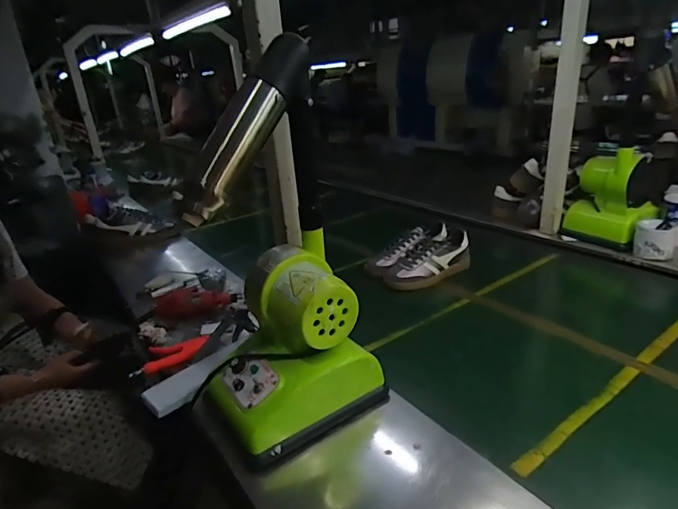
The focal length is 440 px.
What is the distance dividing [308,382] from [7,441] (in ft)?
2.416

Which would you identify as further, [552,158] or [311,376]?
[552,158]

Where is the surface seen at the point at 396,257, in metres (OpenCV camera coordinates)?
(0.146, 0.009, 1.128)

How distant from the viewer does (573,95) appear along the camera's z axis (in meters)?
1.106

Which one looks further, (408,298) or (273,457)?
(408,298)

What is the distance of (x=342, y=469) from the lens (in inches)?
28.28

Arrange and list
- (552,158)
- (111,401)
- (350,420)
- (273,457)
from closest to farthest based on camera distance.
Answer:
(273,457) < (350,420) < (111,401) < (552,158)

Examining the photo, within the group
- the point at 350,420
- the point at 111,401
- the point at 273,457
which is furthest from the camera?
the point at 111,401

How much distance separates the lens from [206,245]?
148.0 cm

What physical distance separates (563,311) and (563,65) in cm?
71.4

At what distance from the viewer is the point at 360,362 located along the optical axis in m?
0.643

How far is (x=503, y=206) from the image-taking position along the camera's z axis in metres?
1.383

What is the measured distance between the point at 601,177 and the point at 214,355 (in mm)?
1028

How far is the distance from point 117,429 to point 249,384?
0.532 m

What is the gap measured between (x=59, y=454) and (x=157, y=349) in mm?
329

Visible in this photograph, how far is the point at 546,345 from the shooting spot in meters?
1.436

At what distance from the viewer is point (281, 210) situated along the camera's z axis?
707 millimetres

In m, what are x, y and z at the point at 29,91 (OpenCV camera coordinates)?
(-0.929, -0.490, 1.323)

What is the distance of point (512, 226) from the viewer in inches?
51.81

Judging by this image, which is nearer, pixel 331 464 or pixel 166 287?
pixel 331 464

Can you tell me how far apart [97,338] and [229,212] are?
888 millimetres

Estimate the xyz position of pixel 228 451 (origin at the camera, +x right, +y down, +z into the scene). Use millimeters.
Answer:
(-146, 262, 585)

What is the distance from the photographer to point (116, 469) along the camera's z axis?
0.917 metres
